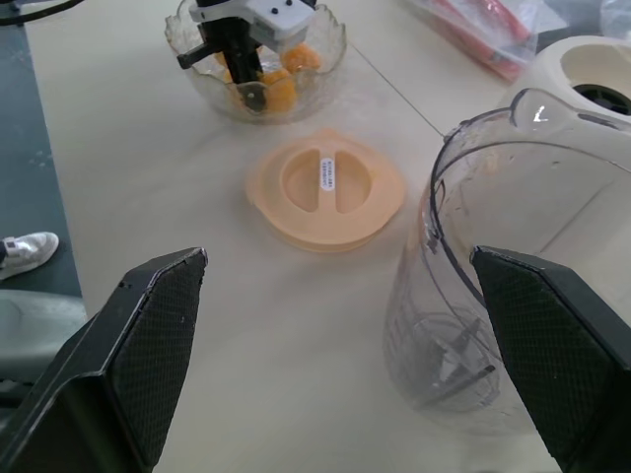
How far away from the viewer does point (x=324, y=273) sit? Give it in centimeters. Number only.
Answer:
32.5
Can you tell how far point (x=532, y=290) is from the camera? Give it in centimeters. Number only.
Answer:
7.6
Quick check: how far is point (x=532, y=290) from point (x=602, y=304)? Give it in centimeters. Number only.
Answer:
1.2
If you stretched a string from point (x=163, y=264) straight to point (x=603, y=69), how long would it be? Give it in centimeters. Number only.
Answer:
33.8
Camera-wise, point (x=522, y=397) or point (x=173, y=207), which is closer?
Answer:
point (x=522, y=397)
In this picture, how far from the camera is point (x=603, y=69)? Give it in centimeters. Number only.
Answer:
28.3
What's the distance from my viewpoint to point (x=602, y=304)? Give it in centimeters. Number only.
Answer:
6.6
What's the camera's distance to point (x=163, y=264)? Give it in centimeters. Number only.
Answer:
8.1
